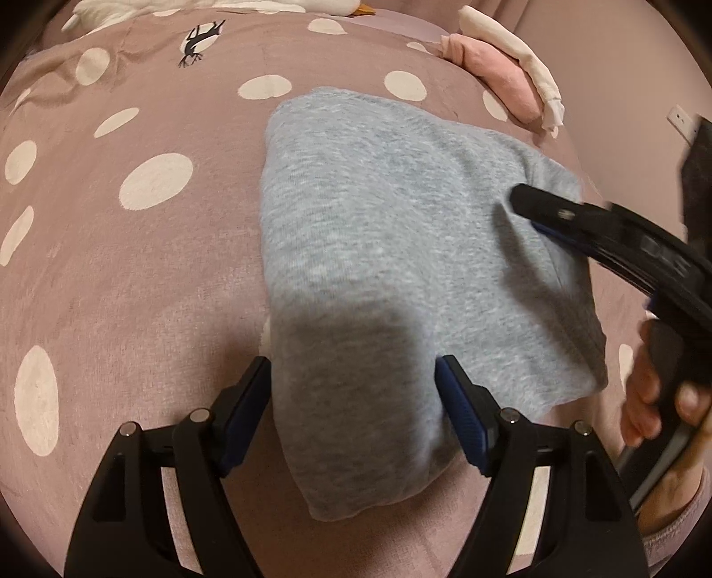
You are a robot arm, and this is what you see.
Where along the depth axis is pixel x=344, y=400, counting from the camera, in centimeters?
8.2 cm
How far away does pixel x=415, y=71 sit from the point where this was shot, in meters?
0.315 m
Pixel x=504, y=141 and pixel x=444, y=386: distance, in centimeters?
17.9 cm
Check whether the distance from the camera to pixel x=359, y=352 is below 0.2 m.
Yes
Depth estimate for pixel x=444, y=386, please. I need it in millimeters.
96 mm
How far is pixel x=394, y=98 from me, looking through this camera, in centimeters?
29.8 cm
